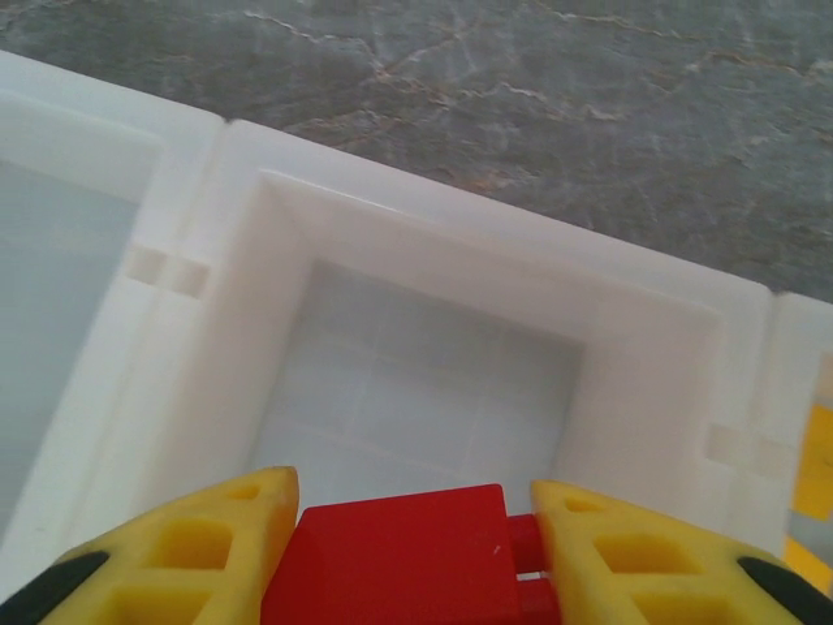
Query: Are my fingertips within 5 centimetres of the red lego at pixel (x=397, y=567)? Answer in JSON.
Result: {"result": true}
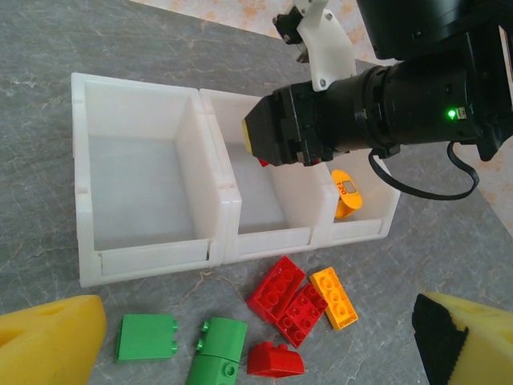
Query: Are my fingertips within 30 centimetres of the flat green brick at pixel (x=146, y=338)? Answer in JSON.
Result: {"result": true}
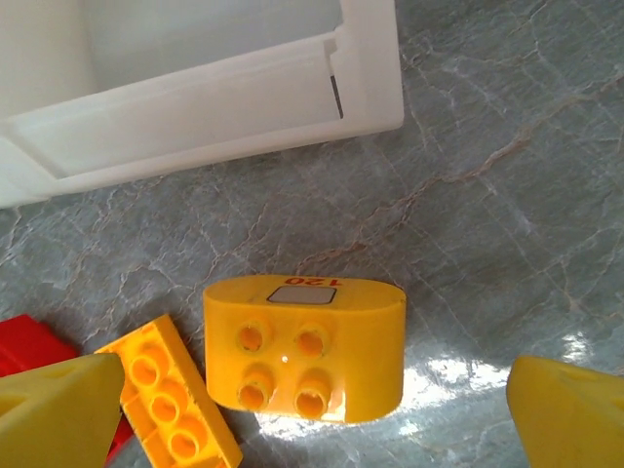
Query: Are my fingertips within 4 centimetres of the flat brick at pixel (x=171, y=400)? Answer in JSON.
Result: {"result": false}
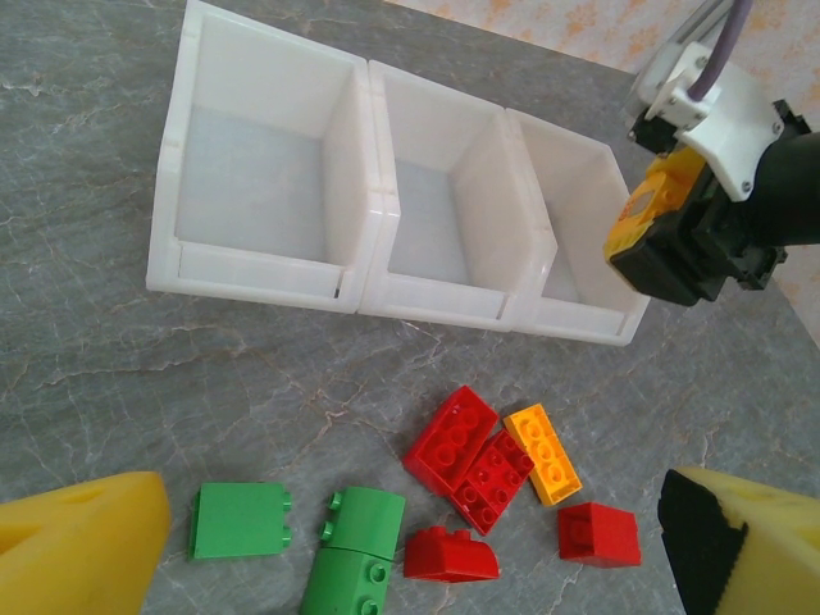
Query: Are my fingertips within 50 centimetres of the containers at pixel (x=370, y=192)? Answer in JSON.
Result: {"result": true}
